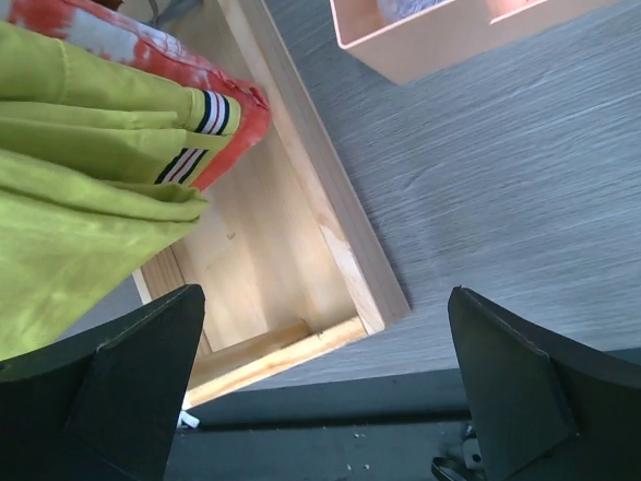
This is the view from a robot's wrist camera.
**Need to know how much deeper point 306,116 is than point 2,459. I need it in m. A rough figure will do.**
0.31 meters

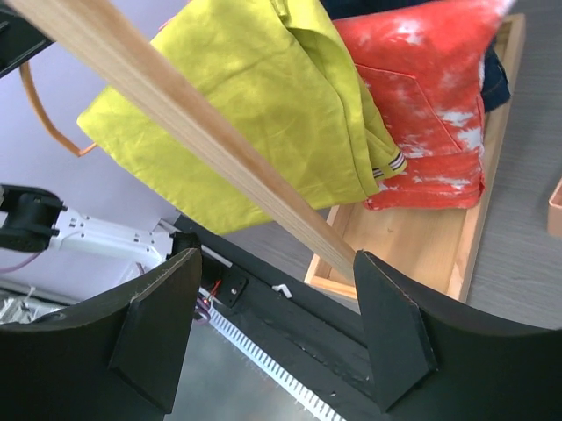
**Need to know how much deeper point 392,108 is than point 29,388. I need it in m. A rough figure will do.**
0.32 meters

